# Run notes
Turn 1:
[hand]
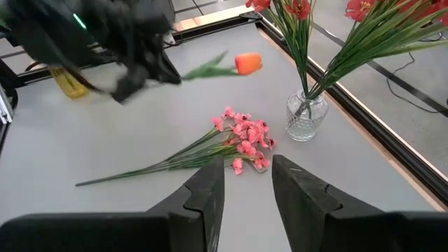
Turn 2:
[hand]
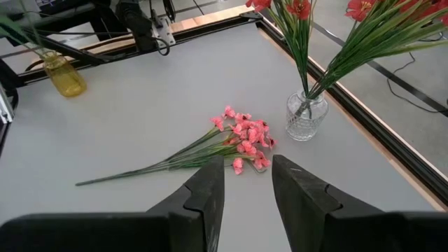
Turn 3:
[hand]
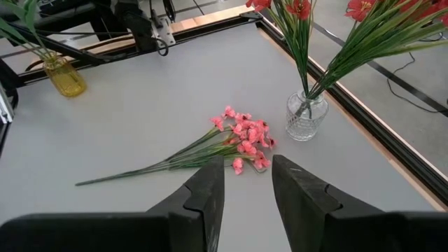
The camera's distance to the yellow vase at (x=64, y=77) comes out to 57.1 cm.
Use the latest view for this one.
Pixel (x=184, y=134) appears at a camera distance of 49.3 cm.
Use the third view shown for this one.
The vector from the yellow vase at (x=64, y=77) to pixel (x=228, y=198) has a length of 67.5 cm.
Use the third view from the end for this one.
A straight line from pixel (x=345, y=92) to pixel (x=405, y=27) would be 32.7 cm long.
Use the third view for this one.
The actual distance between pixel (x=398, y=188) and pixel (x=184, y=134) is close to 41.6 cm.
